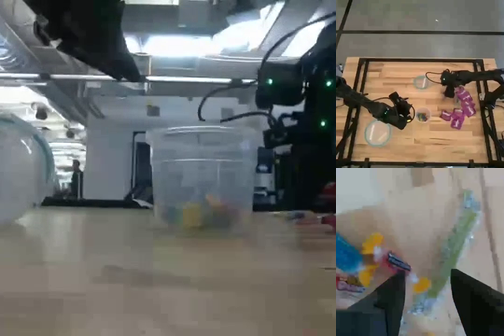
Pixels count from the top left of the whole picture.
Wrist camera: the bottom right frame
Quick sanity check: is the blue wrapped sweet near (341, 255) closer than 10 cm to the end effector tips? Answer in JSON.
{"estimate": true}
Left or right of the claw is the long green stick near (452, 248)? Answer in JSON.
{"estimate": "right"}
